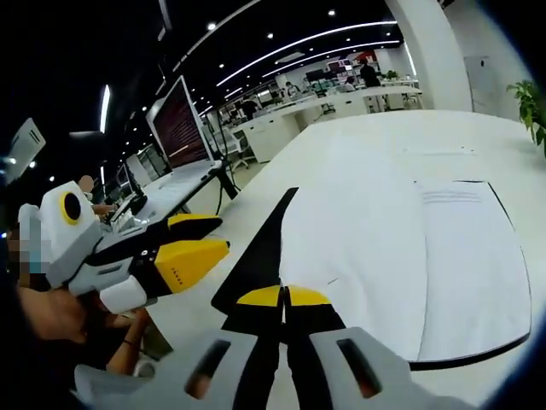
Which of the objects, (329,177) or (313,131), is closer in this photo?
(329,177)

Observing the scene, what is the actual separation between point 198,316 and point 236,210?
0.292m

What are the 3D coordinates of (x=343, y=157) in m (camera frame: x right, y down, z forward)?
(0.182, -0.148, 0.480)

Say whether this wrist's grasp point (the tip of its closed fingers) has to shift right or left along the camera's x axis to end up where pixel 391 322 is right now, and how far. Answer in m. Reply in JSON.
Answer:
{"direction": "right", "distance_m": 0.108}

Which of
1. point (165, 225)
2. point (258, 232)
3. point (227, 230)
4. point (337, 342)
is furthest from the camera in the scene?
point (227, 230)

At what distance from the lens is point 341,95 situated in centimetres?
216.1

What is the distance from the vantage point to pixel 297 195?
16.20 inches

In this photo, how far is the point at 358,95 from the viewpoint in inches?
72.50

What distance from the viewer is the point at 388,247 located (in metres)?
0.204

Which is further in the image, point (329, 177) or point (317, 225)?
point (329, 177)

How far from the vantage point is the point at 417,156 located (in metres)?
0.340

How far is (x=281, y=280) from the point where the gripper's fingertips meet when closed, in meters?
0.121

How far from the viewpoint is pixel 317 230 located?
29.4cm

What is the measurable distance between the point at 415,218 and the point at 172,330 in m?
0.435

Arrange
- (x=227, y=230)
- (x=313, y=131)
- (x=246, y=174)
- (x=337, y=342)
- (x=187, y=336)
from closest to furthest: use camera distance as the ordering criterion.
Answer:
(x=337, y=342)
(x=187, y=336)
(x=227, y=230)
(x=313, y=131)
(x=246, y=174)

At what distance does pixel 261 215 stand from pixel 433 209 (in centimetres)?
34.2

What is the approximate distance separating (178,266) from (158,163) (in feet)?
18.799

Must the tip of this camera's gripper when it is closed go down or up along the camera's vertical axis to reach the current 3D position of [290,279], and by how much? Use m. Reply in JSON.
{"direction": "down", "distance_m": 0.035}

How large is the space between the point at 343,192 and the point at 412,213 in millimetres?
151

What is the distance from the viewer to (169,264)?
0.089 meters

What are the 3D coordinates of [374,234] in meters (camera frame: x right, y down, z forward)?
(0.137, 0.036, 0.232)

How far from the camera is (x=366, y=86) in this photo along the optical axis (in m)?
3.191

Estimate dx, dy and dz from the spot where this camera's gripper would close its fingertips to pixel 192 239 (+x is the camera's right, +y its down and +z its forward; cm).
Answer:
(-7.6, -3.7, 0.9)

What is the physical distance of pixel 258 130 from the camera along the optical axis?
101.76 inches

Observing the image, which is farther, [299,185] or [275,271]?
[299,185]

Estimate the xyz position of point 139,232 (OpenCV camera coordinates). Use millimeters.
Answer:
(-119, 20, 118)

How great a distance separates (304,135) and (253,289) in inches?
30.97
